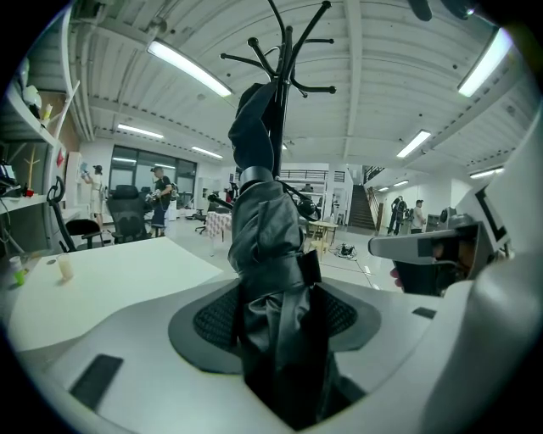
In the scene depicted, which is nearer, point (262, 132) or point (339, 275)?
point (262, 132)

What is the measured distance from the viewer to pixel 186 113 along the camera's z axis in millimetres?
2066

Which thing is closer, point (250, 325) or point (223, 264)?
point (250, 325)

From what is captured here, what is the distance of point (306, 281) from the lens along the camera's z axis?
7.4cm

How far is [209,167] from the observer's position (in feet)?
14.24

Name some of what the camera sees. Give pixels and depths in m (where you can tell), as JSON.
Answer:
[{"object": "folded umbrella", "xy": [267, 247], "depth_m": 0.076}, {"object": "coat rack", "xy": [288, 52]}]

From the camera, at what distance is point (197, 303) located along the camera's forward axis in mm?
46

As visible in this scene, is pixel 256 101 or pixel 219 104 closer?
pixel 256 101

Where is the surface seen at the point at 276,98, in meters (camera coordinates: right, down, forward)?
(0.007, -0.267, 0.231)

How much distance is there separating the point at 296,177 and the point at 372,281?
3.65m

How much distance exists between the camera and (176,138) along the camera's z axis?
298.1 cm

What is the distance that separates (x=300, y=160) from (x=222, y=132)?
250.7cm

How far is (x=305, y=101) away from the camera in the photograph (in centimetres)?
172.6

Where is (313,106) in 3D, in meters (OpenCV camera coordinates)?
(0.721, -1.960, 1.817)

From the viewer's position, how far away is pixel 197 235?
9.432ft

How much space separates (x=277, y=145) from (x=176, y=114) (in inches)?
140.89

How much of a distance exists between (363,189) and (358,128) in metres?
2.87

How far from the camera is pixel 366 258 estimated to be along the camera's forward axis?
8.130 feet
